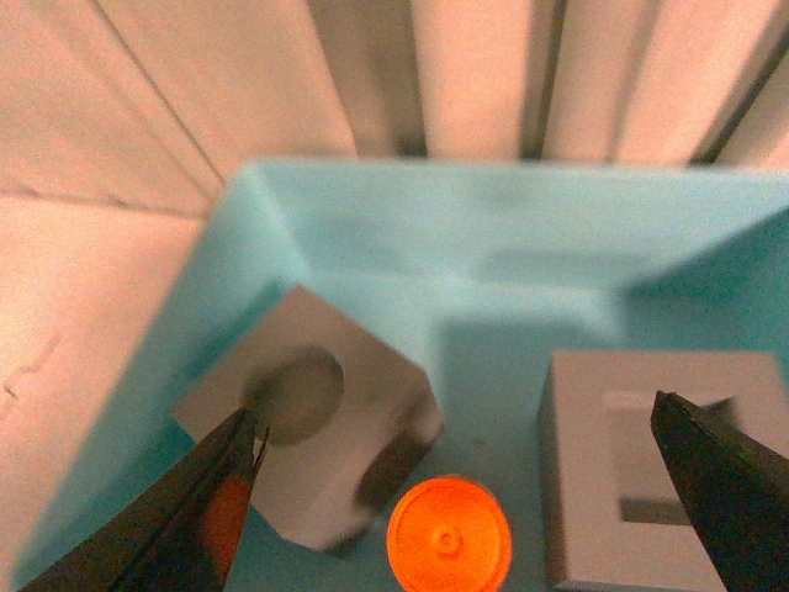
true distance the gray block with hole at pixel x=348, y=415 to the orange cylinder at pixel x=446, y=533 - 0.065 m
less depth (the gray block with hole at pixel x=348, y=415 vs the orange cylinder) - the orange cylinder
